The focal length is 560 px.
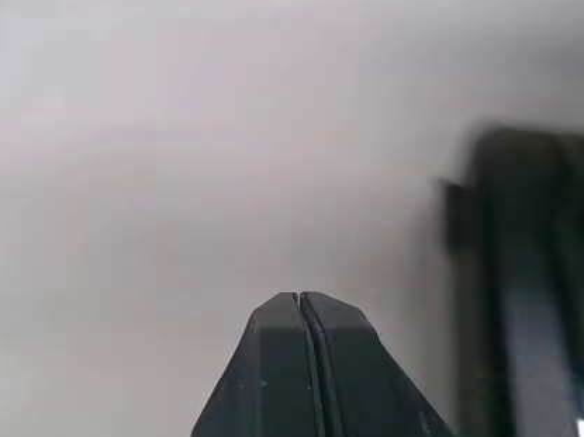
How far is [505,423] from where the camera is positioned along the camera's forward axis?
121 millimetres

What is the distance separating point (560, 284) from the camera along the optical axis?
0.499 feet

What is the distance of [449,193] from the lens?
0.197 meters

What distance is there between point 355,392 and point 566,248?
0.390 feet

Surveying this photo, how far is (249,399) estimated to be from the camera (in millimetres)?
63

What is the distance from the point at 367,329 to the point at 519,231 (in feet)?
0.337

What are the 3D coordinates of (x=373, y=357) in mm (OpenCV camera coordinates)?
(10, 18, 70)

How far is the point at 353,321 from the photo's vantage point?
3.03 inches

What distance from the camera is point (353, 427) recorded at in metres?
0.060

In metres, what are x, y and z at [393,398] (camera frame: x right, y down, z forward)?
(0.012, 0.021, 0.065)

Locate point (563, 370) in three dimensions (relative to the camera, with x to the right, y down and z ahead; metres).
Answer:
(0.065, 0.037, 0.135)

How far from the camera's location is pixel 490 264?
15.8 centimetres

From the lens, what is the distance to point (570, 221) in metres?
0.166

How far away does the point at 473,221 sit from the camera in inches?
6.56
